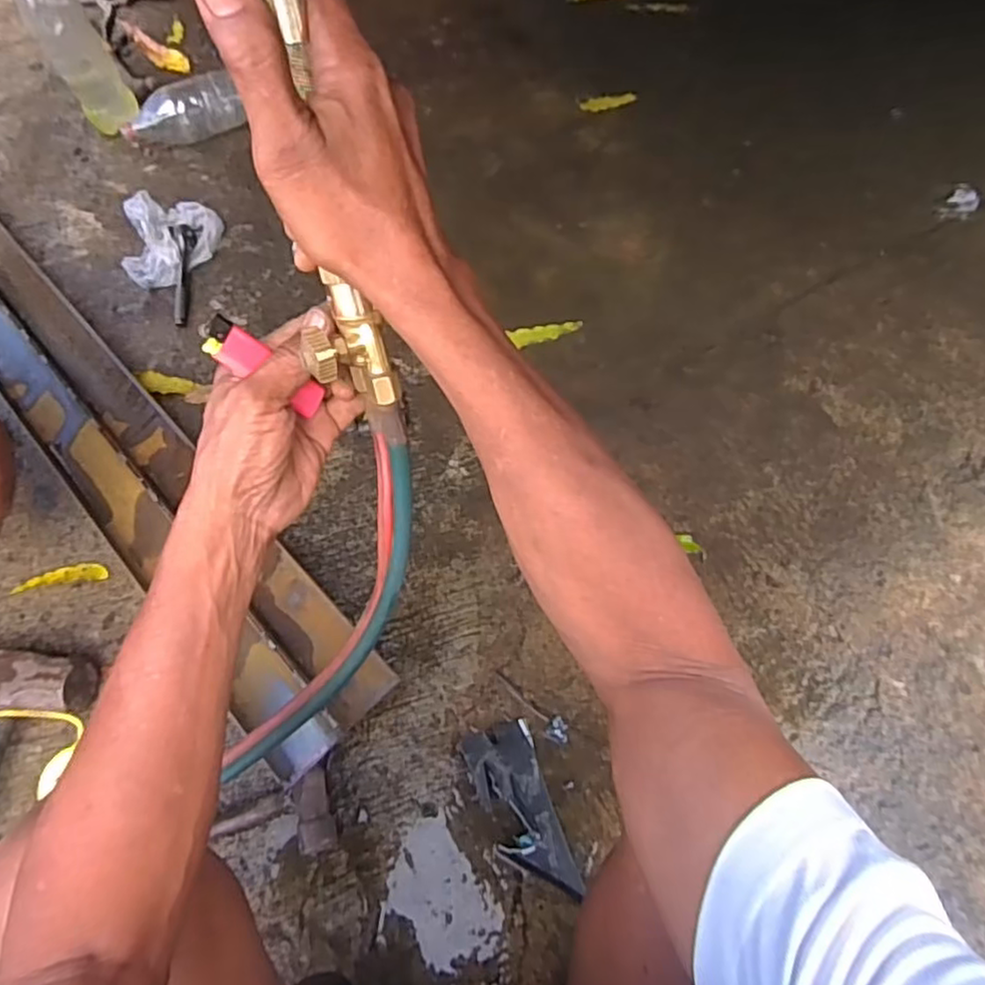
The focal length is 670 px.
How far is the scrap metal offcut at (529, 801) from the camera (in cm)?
68.5
